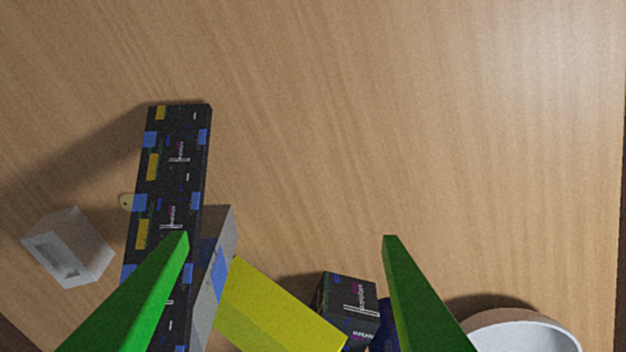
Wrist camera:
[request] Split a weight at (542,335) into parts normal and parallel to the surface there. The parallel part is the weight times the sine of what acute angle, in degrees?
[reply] 33
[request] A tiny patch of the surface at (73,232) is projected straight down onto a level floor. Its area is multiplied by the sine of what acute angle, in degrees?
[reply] 0
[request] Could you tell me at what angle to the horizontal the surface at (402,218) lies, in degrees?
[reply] 0
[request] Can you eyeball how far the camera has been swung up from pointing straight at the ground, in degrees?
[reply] 32
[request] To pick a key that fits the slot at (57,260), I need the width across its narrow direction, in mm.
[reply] 19
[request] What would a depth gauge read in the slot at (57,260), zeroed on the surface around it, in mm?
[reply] 6
